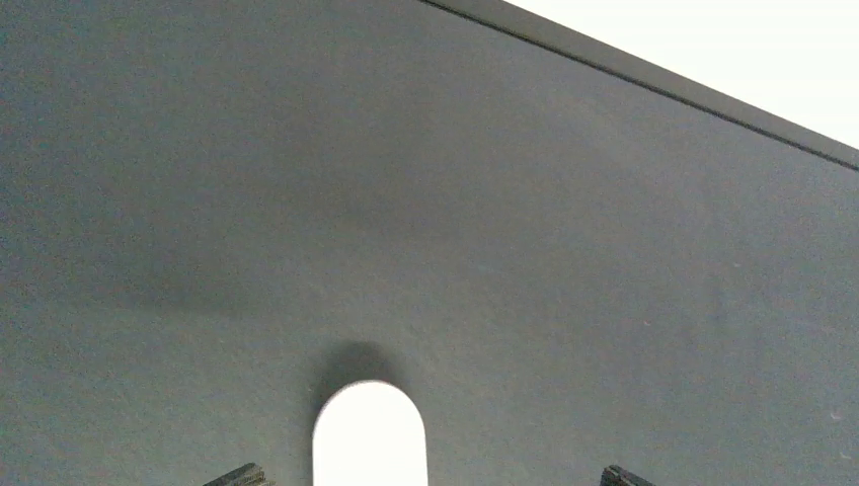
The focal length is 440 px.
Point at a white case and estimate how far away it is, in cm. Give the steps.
Pixel: (370, 435)
Edge pixels: (312, 432), (424, 432)
Apparent size = 424 - 312 = 112 px
Actual size ≈ 3.9 cm
Depth = focal length · actual size / apparent size = 440 · 3.9 / 112 = 15.3 cm
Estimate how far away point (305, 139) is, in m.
0.180
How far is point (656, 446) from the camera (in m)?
0.216
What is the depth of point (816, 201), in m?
0.310
